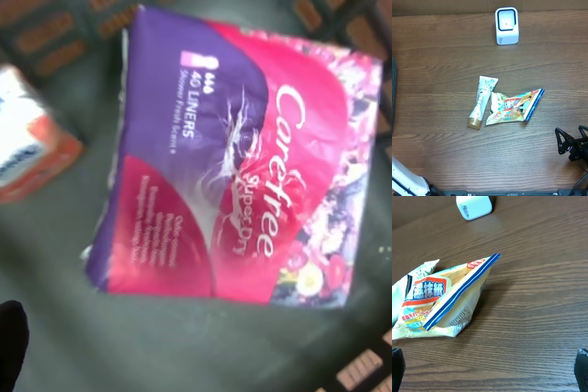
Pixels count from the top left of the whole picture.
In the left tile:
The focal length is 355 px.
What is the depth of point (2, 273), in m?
0.198
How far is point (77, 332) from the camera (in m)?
0.206
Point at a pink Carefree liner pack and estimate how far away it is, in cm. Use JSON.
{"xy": [238, 174], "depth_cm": 15.8}
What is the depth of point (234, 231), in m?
0.161
